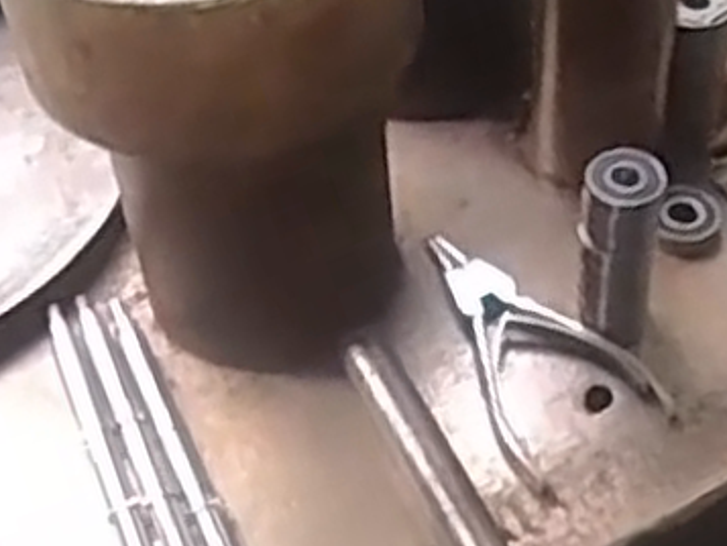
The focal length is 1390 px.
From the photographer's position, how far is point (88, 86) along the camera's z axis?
1.510 feet

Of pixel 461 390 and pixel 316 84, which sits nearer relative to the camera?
pixel 316 84

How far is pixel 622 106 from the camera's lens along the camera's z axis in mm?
635

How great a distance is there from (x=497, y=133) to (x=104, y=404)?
24.1cm

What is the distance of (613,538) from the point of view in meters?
0.540

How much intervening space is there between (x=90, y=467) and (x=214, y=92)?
19.3 centimetres

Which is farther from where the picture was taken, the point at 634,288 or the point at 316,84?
the point at 634,288

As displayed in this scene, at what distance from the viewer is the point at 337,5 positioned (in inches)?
17.27

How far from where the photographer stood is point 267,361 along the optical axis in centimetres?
60.8

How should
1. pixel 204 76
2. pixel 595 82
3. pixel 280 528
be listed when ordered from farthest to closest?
pixel 595 82 > pixel 280 528 > pixel 204 76

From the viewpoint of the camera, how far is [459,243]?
2.139 feet

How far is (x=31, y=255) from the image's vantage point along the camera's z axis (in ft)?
2.068

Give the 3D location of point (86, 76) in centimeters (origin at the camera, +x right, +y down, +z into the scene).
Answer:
(-9.0, -6.4, 45.8)

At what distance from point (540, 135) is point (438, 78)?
0.071 metres

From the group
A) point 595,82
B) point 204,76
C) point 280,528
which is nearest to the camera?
point 204,76

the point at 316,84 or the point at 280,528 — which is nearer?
the point at 316,84

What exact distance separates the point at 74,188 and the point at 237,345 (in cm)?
11.8

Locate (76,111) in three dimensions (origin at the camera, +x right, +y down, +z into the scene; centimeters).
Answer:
(-9.7, -5.5, 47.4)

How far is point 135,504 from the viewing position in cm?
55.4

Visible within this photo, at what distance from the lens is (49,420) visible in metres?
0.584

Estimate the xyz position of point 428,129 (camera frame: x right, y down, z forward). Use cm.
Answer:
(3.3, -7.3, 70.3)

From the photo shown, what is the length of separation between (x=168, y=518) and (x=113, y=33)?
7.93 inches

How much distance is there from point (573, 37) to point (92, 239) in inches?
9.20
